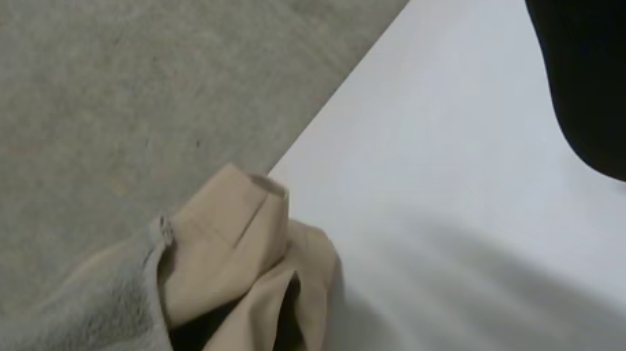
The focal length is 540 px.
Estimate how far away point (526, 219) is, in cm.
30.9
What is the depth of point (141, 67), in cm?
67.6
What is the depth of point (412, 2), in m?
0.746
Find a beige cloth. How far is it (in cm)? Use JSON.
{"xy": [246, 273], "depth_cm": 25.6}
